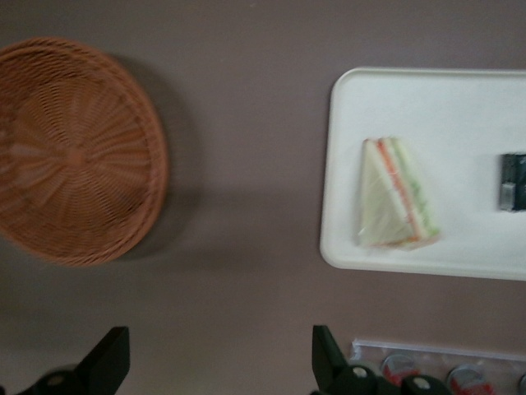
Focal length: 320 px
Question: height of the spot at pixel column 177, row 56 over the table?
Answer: Its height is 0 mm.

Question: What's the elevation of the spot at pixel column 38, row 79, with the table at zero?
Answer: It's 26 mm up.

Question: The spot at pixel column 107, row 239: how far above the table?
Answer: It's 31 mm up.

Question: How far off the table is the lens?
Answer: It's 444 mm up.

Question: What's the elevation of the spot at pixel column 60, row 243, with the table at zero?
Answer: Its height is 31 mm.

